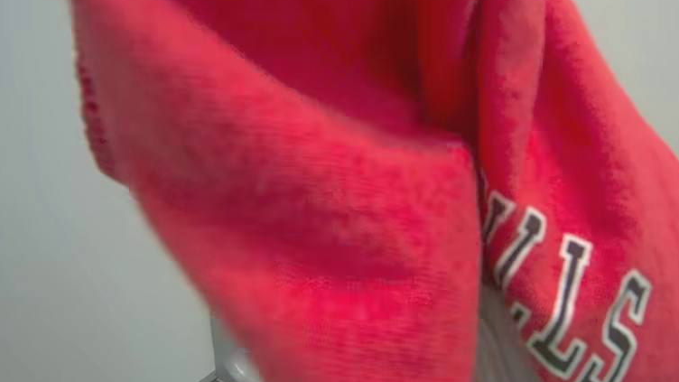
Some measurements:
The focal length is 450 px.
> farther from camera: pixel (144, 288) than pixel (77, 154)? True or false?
true
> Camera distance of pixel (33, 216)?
about 20.5 inches
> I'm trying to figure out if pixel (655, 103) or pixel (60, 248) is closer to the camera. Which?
pixel (655, 103)
